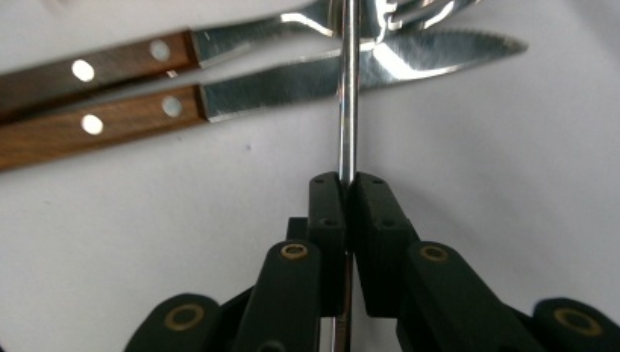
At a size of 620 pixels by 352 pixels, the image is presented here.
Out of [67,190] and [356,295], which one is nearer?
[356,295]

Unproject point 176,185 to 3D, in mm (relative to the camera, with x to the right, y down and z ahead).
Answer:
(-48, 4, 119)

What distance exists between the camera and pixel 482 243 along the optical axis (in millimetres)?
113

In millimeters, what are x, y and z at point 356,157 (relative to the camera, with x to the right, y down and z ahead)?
(15, -6, 102)

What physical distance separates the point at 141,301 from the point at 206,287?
2.5 cm

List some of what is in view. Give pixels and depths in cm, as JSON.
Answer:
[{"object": "thin metal rod", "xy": [347, 106], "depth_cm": 9.8}, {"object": "wood-handled serrated knife", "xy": [382, 69], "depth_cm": 10.8}, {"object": "wood-handled fork", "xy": [294, 28], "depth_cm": 11.0}]

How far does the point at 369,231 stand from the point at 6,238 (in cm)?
13.7

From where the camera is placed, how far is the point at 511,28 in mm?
109

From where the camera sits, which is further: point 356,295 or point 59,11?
point 59,11

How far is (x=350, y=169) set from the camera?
0.098 meters

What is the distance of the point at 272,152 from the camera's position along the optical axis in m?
0.115

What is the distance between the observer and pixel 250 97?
0.111 m

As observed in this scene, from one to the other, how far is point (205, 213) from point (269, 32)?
0.217 ft

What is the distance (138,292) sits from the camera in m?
0.119

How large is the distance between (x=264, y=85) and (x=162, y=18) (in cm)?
4.4

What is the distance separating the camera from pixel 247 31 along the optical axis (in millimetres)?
109

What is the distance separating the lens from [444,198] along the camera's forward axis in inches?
4.41
